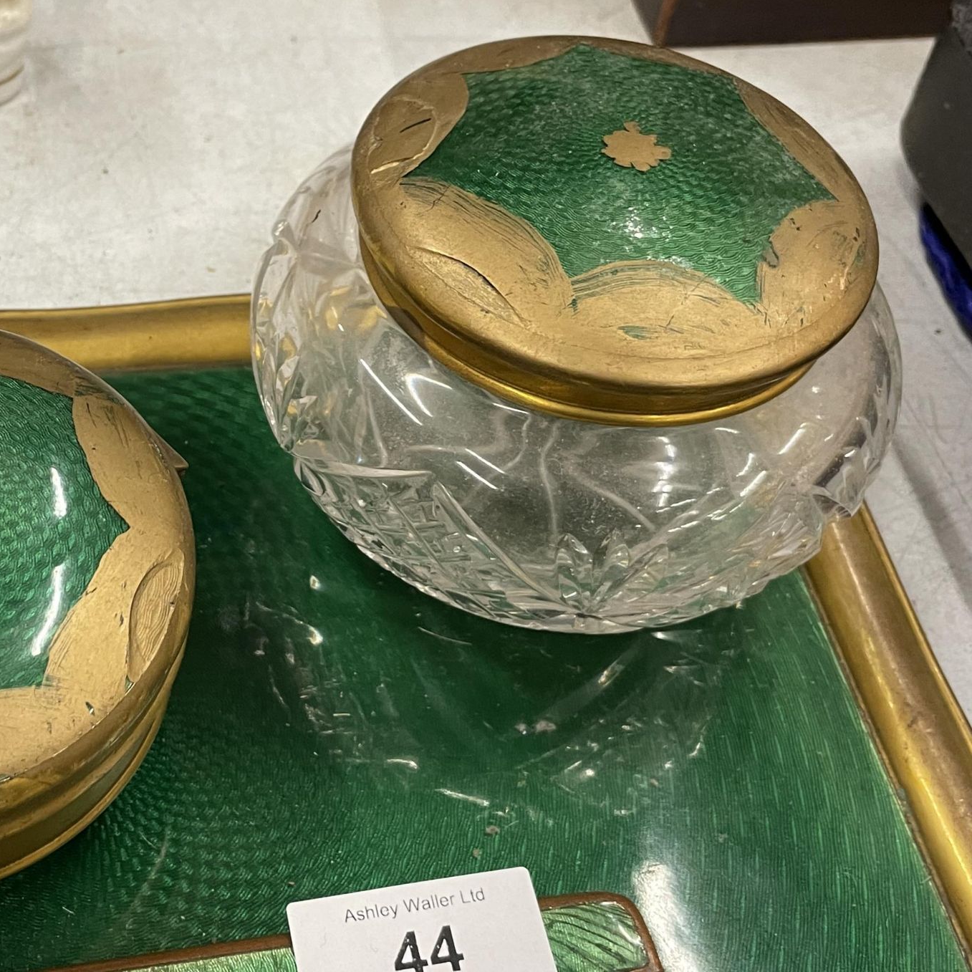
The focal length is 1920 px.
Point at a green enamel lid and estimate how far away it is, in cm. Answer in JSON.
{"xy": [608, 227], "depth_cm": 31.3}
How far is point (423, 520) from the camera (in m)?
0.344
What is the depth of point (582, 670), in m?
0.384
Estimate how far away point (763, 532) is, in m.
0.343
